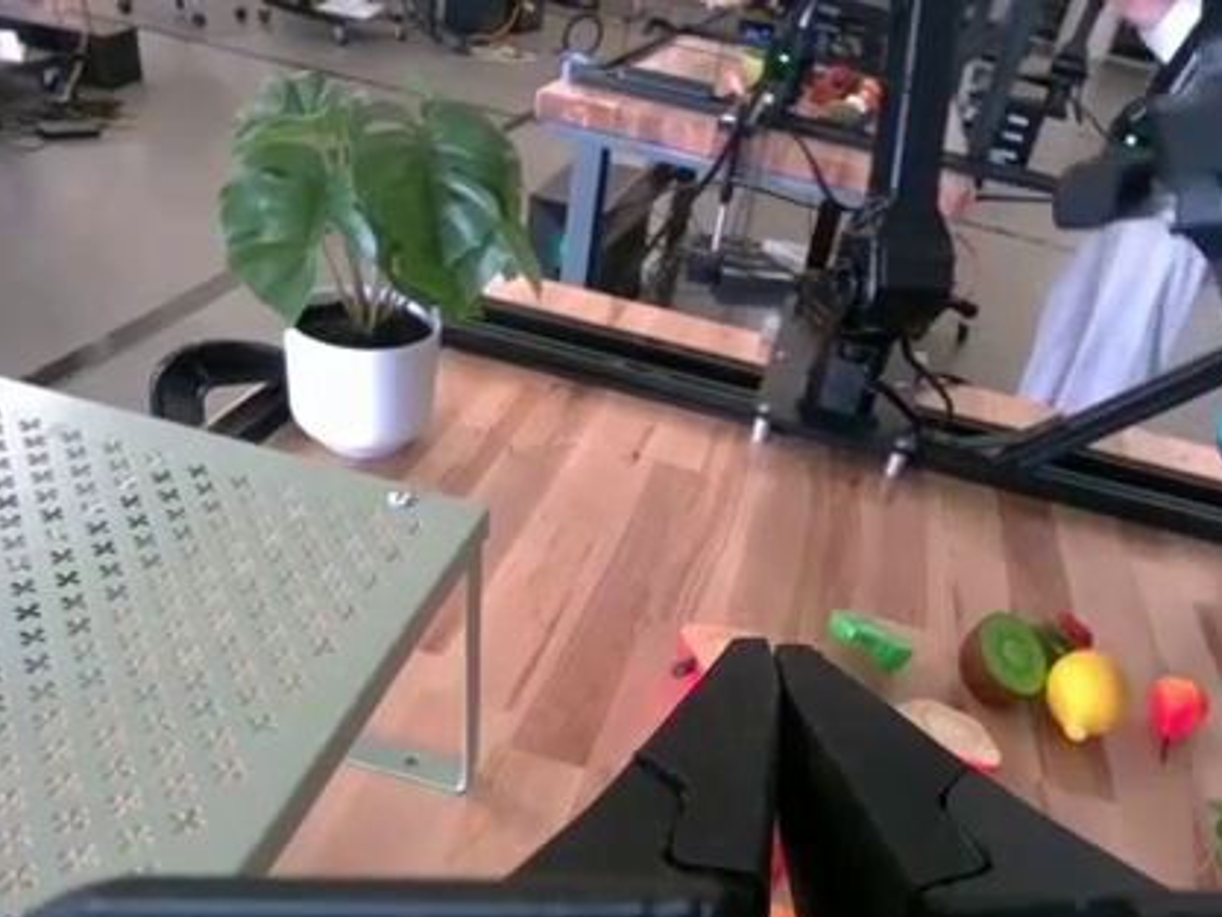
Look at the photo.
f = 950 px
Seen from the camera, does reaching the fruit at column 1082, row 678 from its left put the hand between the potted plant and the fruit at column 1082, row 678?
yes
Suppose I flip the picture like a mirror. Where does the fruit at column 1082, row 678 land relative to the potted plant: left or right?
left
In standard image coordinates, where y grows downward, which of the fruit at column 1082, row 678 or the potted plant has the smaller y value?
the potted plant
